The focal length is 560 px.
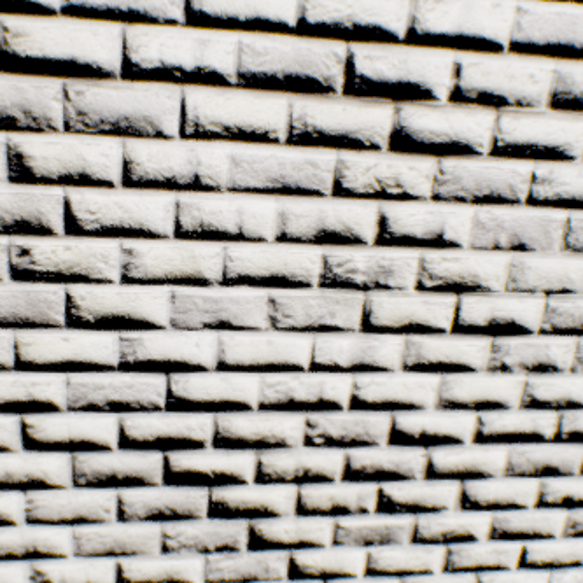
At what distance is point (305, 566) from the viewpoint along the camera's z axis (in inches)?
68.3

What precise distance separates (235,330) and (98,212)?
1.49 ft

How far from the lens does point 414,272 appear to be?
1530 mm

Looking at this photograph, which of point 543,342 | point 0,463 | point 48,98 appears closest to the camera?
point 48,98

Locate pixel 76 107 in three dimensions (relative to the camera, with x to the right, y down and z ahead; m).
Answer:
(-0.48, -0.41, 1.18)

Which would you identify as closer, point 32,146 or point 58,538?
point 32,146

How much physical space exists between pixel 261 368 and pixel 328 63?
76 centimetres

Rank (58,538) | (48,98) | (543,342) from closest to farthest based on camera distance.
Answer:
1. (48,98)
2. (58,538)
3. (543,342)

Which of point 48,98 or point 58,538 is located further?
point 58,538

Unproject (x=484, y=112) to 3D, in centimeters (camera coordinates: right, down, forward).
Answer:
(45, -43, 145)

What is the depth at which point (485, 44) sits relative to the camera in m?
1.40

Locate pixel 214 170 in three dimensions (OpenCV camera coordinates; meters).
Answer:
(-0.19, -0.28, 1.30)

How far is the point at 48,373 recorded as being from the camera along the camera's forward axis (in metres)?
1.33

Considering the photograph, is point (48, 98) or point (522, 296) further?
point (522, 296)

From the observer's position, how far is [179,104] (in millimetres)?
1238

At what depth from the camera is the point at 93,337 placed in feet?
4.39

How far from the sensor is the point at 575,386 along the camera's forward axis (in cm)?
178

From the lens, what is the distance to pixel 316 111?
1.33 metres

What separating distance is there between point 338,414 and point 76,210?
89 cm

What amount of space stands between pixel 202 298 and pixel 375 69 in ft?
2.20

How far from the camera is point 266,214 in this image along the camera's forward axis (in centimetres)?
137

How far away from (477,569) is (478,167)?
4.20ft

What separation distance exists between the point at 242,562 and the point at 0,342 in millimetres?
969
